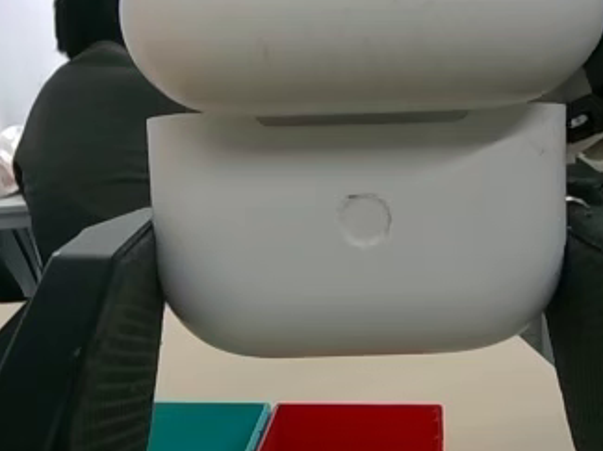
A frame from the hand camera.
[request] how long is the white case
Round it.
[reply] Approximately 0.05 m
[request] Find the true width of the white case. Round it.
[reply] Approximately 0.03 m
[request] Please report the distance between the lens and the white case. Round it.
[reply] Approximately 0.08 m
